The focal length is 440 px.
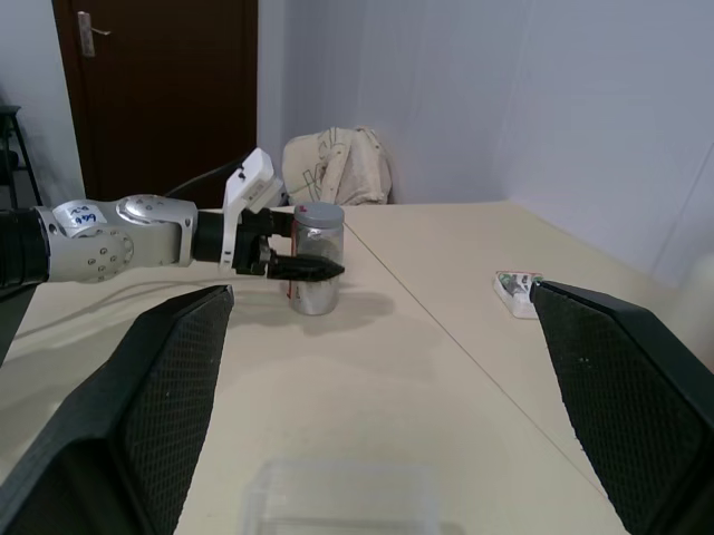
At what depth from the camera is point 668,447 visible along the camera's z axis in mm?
61

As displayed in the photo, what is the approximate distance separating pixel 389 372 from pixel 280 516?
0.161 meters

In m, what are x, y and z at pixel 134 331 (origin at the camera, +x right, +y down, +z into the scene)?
(-0.036, 0.011, 0.073)

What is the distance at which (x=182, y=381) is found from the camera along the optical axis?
0.239 ft

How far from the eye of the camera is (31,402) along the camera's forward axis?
1.044 ft

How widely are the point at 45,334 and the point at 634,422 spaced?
44.2 cm

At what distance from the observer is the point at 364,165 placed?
1.285m

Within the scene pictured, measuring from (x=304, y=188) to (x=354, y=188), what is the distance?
0.183 meters

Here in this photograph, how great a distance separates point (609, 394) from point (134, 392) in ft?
0.246

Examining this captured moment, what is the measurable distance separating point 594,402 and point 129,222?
0.350 metres

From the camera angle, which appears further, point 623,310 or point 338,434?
point 338,434

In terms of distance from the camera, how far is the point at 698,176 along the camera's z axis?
58.5 cm

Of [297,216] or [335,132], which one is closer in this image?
[297,216]

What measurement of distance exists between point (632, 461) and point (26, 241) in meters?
0.359

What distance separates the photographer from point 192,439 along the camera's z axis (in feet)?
0.250

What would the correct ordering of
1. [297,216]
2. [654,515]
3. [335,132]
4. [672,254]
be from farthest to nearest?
[335,132] → [672,254] → [297,216] → [654,515]

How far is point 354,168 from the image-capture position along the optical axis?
1.320 metres

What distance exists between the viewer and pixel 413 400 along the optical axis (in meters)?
0.368

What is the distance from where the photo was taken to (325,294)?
447mm

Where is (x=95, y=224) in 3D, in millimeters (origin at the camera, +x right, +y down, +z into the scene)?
(-191, -32, 326)

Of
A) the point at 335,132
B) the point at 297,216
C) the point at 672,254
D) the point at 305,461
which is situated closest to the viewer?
the point at 305,461

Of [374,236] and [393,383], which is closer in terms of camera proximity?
[393,383]

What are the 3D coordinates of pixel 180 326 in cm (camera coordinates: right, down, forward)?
(-2.9, 1.0, 7.3)
